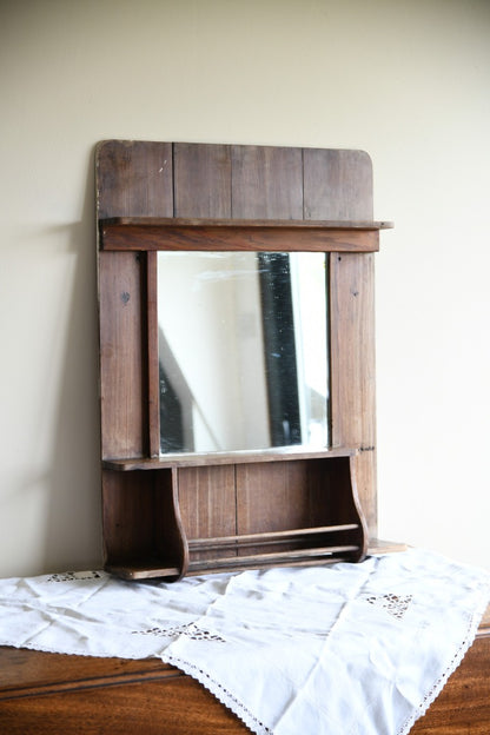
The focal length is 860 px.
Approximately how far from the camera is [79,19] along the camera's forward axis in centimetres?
179

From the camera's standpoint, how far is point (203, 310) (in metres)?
1.83

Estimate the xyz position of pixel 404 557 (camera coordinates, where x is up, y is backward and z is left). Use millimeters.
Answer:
(-409, -1850, -343)

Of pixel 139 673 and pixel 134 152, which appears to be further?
pixel 134 152

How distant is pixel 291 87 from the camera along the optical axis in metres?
1.93

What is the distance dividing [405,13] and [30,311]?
1.11 meters

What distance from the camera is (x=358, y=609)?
4.99 ft

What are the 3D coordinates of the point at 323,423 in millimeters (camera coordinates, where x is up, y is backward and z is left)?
(-124, -1908, -174)

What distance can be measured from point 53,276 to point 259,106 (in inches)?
23.2

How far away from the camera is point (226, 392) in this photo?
6.03 feet

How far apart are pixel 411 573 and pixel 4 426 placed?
34.8 inches

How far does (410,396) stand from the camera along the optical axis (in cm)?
202

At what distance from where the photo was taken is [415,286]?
2.01 m

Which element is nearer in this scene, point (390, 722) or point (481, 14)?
point (390, 722)

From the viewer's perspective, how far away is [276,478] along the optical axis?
188cm

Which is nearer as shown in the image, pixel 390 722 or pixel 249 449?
pixel 390 722

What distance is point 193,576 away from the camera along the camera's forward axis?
173 cm

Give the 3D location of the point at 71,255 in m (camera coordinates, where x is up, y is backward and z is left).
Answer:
(0.23, -1.80, 0.36)

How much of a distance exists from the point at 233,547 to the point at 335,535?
0.75ft

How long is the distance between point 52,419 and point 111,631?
1.73 feet

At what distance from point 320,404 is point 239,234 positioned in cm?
41
